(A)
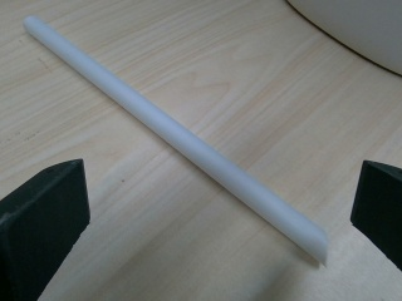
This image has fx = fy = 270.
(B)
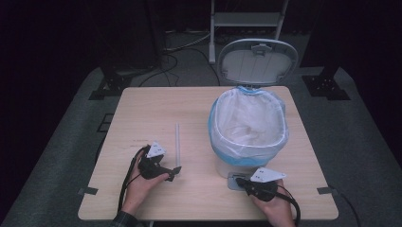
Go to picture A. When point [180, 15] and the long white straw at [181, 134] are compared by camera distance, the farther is point [180, 15].
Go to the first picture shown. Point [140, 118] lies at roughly 0.151 m from the camera.
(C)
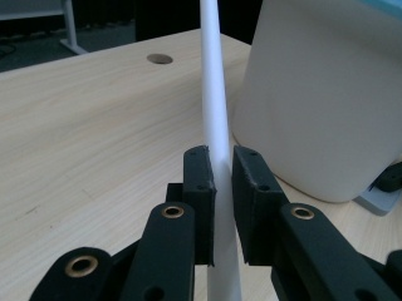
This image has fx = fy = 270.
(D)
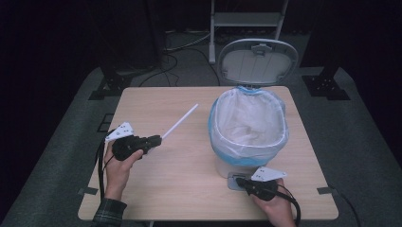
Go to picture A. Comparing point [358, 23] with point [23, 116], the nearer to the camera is point [23, 116].
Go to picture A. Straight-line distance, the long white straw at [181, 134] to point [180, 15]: 0.114 m.
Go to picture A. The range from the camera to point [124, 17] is 0.202 m.
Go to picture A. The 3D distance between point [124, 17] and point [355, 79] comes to 0.170 m.
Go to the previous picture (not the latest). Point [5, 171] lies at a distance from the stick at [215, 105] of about 0.241 m.
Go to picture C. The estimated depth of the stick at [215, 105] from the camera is 0.122 m.
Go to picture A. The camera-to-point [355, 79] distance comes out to 0.178 m.
